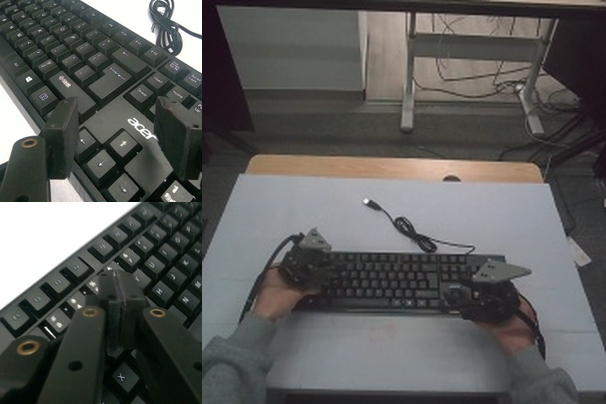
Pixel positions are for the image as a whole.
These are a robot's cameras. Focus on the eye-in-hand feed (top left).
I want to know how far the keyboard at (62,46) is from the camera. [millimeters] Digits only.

172

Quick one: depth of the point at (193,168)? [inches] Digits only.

2.8

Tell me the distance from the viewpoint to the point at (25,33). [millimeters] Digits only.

194

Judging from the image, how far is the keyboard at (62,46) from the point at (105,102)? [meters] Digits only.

0.074

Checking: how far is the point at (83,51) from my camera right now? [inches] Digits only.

6.5

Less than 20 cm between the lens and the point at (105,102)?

Yes

